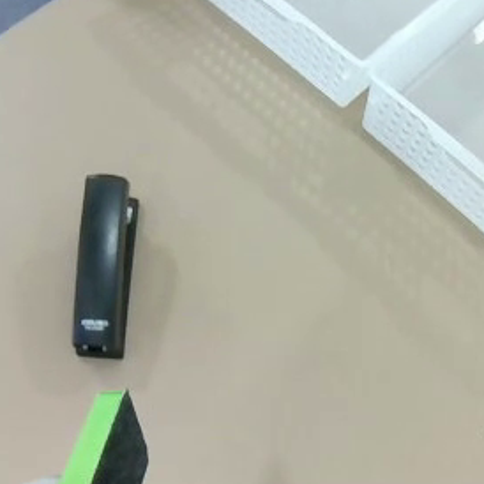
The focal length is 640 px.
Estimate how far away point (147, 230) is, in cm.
46.3
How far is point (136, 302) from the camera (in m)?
0.439
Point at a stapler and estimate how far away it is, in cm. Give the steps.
Pixel: (106, 265)
Edge pixels: (95, 357), (113, 175)
Span in pixels = sqrt((113 - 95)^2 + (357 - 175)^2) = 183 px
Real span ≈ 11.9 cm
Distance = focal length * real span / span in pixels = 640 * 11.9 / 183 = 41.6 cm
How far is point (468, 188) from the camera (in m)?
0.458
